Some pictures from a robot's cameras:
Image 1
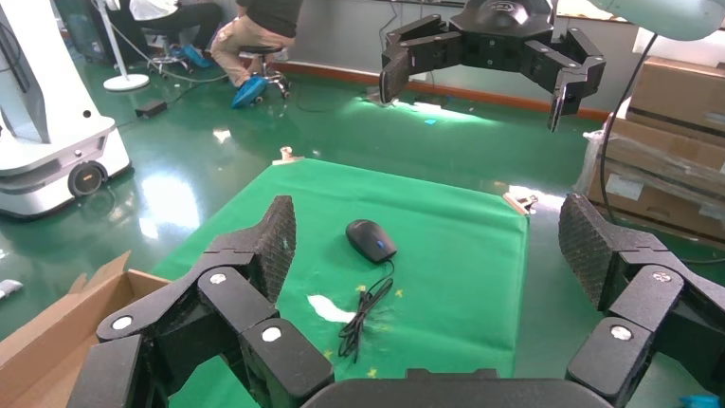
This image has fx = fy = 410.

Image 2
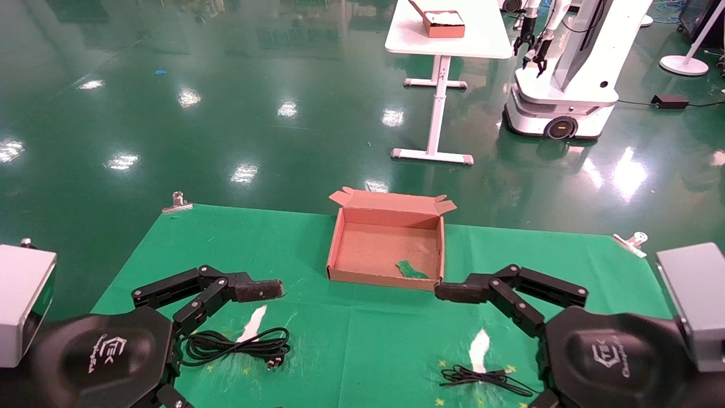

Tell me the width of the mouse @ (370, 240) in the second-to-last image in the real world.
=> It measures about 5.9 centimetres.
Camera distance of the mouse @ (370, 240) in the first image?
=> About 70.1 centimetres.
